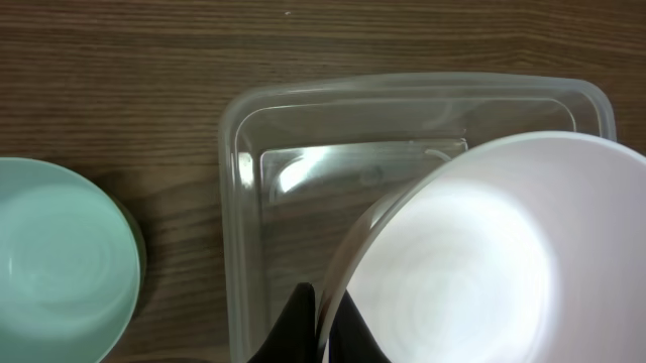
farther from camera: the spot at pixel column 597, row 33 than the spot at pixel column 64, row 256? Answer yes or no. yes
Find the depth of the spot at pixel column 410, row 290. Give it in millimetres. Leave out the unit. 119
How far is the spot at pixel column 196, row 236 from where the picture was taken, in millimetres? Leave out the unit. 219
